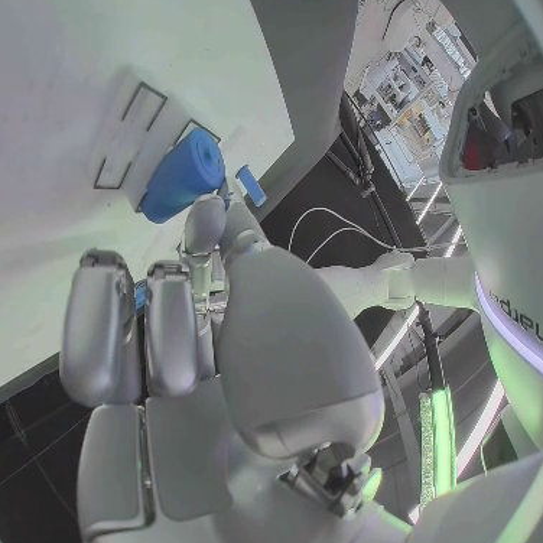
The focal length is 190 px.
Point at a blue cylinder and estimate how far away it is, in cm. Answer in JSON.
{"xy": [194, 168], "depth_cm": 10.3}
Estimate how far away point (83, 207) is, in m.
0.10
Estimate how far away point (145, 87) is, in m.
0.07
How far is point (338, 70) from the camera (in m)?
0.20
